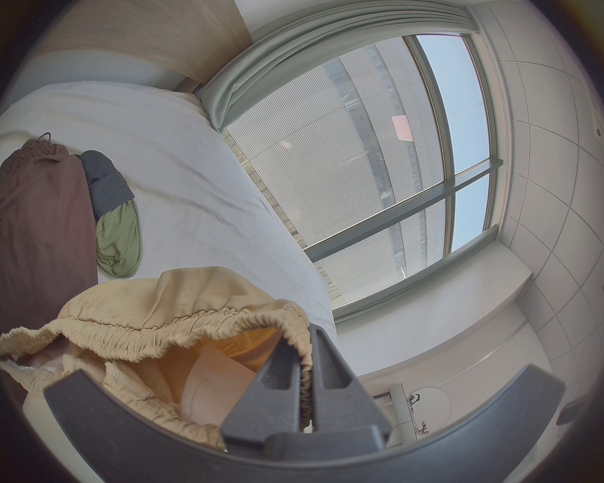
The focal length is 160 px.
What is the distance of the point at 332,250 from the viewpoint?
1500mm

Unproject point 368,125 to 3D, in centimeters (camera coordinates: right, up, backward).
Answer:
(50.8, 88.0, -101.8)

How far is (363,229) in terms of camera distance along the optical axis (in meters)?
1.443

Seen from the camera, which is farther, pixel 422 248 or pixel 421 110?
pixel 422 248

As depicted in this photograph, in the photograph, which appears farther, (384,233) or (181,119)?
(384,233)

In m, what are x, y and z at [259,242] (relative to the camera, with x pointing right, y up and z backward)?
(-0.205, -0.003, -0.771)

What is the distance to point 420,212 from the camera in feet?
4.554

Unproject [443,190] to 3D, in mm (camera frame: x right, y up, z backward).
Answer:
(1381, 498, -1229)

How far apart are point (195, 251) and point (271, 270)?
1.310ft

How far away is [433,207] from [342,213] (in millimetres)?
991

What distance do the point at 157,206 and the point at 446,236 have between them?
253.9cm

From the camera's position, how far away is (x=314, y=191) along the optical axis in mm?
1306

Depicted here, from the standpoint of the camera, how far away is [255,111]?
0.918 metres

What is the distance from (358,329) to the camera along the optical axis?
1.834 m

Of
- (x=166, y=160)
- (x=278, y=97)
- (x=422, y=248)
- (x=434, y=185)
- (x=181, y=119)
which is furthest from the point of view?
(x=422, y=248)

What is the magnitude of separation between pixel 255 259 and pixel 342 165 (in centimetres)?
99.8

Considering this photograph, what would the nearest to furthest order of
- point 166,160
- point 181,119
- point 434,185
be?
point 166,160 < point 181,119 < point 434,185

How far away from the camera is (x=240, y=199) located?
2.547ft

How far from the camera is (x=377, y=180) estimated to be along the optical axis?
1277 millimetres

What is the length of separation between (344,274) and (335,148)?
49.38 inches

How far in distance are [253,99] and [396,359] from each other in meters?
2.604

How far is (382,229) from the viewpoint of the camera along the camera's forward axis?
1401mm
